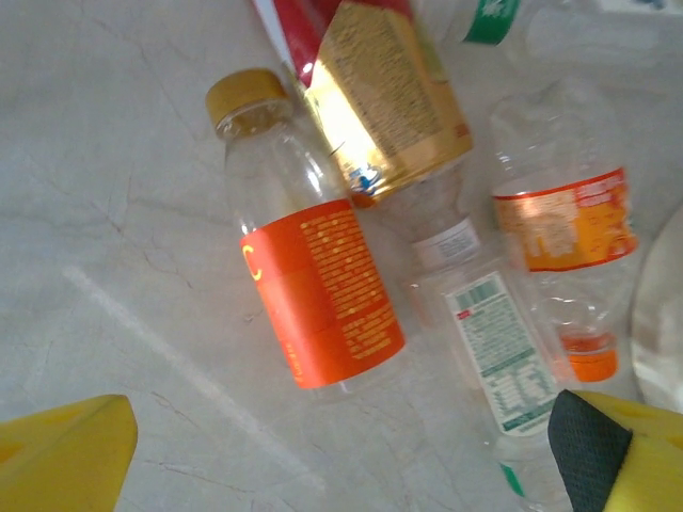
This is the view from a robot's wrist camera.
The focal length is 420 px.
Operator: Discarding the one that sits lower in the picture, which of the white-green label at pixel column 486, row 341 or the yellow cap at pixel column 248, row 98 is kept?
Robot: the yellow cap
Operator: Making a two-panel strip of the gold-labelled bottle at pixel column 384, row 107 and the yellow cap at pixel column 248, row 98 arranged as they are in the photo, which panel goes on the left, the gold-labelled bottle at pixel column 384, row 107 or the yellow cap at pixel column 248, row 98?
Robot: the yellow cap
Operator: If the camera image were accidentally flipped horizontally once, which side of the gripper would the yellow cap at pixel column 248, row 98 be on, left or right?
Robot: right
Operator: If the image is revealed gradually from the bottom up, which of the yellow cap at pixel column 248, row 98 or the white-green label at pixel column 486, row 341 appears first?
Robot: the white-green label
